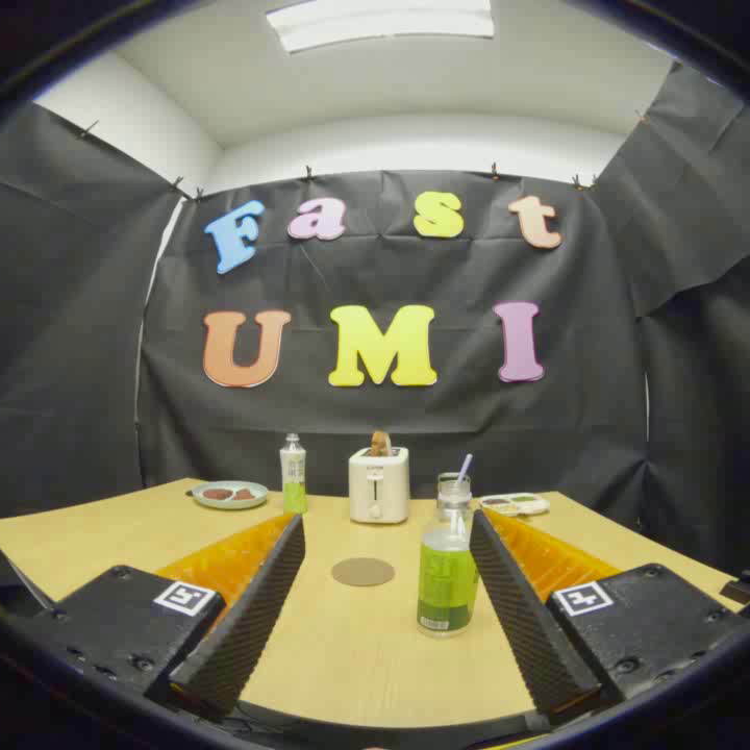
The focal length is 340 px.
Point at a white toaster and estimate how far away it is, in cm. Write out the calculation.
Position in the image: (379, 486)
Edge pixels: (349, 485), (409, 485)
Size in pixels = 409 - 349 = 60 px
Real size ≈ 12.5 cm
Distance = focal length × real size / size in pixels = 340 × 12.5 / 60 = 70.8 cm
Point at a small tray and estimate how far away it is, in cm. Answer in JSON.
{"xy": [515, 506], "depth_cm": 66.4}
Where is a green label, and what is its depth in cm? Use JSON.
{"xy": [448, 571], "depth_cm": 24.8}
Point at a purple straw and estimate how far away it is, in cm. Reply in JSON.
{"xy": [466, 466], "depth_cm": 79.2}
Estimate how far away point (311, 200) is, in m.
1.143
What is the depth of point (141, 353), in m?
1.029
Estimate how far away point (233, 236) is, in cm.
113.1
